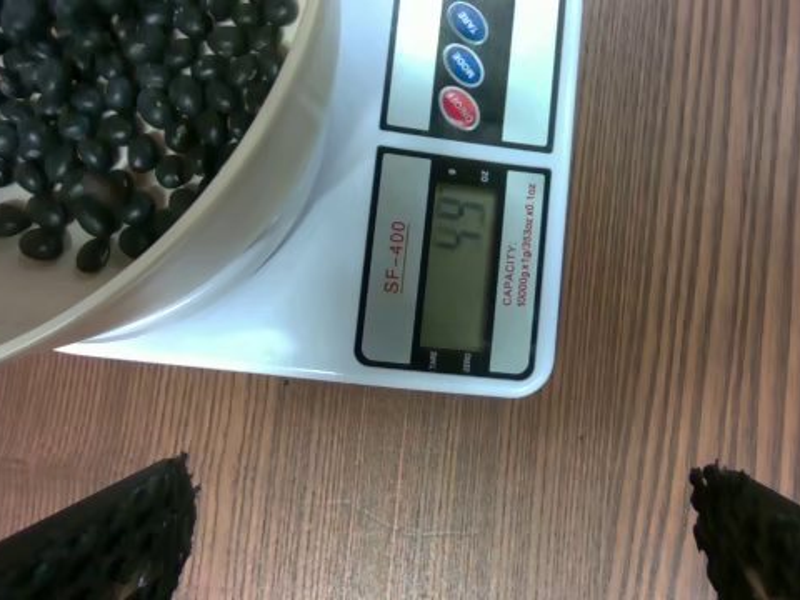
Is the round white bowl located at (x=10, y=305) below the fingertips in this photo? No.
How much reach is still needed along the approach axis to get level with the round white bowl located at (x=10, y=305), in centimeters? Approx. 5.1 cm.
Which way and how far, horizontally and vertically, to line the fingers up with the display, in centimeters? 0.1 cm to the right and 0.2 cm up.
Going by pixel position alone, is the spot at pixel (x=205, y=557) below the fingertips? Yes.
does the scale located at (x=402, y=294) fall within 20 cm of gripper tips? yes
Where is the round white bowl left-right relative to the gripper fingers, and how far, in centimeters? 11.3 cm to the left, approximately.
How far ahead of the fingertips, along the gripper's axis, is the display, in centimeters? It's 8.0 cm.
